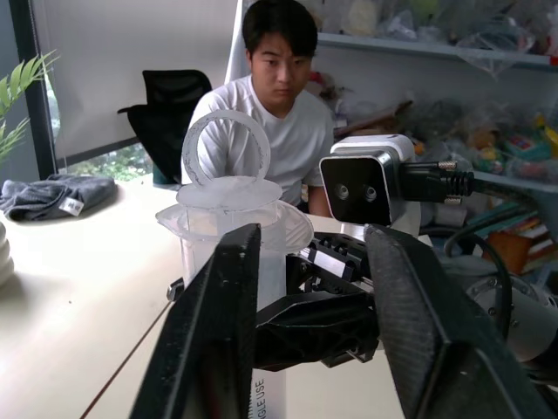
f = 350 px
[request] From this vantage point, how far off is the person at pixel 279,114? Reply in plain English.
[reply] It's 0.984 meters away.
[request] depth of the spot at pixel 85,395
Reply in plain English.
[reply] Roughly 0.301 meters.
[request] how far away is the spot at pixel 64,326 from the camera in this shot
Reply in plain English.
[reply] It's about 0.371 meters away.
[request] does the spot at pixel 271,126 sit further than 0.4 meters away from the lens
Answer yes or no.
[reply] yes
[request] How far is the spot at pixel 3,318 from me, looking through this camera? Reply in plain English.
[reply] I'd say 0.371 meters.
